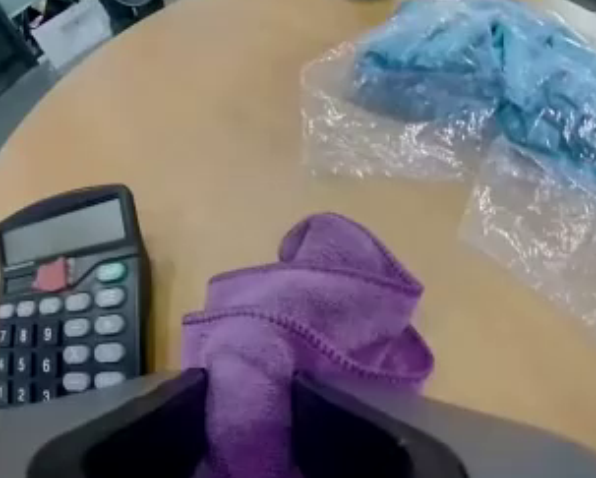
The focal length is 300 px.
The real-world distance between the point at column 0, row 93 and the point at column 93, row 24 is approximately 158.1 cm.
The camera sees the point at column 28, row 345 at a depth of 12.1 cm.
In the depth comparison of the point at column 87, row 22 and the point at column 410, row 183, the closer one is the point at column 410, row 183.
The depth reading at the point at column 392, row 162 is 18.5 cm.
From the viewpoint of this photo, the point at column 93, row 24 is 234.2 cm away.
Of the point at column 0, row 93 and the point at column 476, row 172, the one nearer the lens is the point at column 476, row 172.
